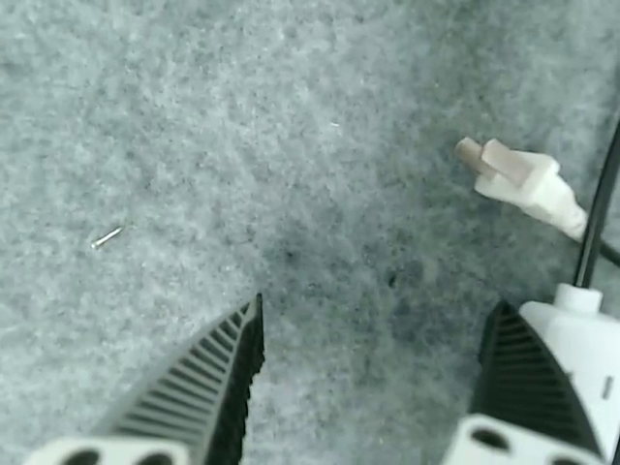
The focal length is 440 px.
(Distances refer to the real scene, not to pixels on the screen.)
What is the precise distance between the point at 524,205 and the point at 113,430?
0.11m

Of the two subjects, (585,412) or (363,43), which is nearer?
(585,412)

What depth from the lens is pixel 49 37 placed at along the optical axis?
12.0cm

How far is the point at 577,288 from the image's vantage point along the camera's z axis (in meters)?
0.13

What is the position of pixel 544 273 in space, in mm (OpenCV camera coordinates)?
(75, 13, 141)

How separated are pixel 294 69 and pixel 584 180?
0.319 ft

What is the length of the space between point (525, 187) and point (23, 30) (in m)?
0.14

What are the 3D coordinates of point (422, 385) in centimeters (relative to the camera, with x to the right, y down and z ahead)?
(3.6, 4.9, 14.1)

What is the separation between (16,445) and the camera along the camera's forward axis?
0.13 metres

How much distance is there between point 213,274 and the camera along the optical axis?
132 millimetres

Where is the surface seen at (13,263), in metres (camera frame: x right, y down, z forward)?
(-0.086, 0.009, 0.127)

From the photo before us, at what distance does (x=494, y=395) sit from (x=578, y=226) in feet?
0.23

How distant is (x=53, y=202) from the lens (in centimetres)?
12.6

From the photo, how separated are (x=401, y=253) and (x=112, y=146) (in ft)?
0.30

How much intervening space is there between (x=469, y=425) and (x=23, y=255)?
124mm

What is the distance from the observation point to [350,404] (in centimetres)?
14.0

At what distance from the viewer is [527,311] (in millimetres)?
136

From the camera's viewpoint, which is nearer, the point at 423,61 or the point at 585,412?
the point at 585,412

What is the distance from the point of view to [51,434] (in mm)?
133

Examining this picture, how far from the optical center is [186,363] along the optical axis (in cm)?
9.1

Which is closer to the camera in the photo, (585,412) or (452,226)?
(585,412)
